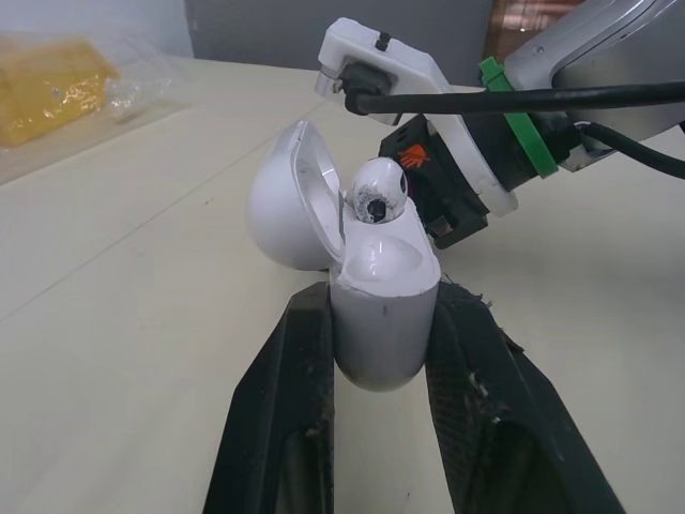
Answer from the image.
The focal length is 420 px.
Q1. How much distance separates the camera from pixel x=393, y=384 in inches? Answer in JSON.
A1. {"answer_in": 3.3}

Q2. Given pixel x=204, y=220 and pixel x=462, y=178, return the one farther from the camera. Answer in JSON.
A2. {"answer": "pixel x=204, y=220"}

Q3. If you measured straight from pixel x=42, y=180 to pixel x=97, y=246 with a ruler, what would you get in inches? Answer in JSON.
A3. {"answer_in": 5.3}

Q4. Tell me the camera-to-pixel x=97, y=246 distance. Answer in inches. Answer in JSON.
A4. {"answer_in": 11.0}

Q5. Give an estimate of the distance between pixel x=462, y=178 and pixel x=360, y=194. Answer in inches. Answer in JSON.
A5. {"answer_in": 4.1}

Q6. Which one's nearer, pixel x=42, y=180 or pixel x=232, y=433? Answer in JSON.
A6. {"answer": "pixel x=232, y=433"}

